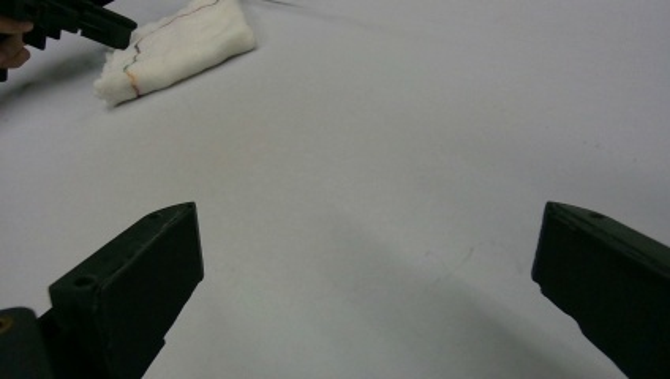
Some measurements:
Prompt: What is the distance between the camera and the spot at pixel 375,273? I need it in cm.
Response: About 14.7 centimetres

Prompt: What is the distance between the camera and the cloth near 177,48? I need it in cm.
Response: About 30.2 centimetres

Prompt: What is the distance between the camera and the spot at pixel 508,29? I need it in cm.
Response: About 23.2 centimetres

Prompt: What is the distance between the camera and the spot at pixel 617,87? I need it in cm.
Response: About 17.8 centimetres

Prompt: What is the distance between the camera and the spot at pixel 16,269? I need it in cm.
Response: About 20.1 centimetres

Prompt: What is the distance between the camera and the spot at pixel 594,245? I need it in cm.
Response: About 7.2 centimetres

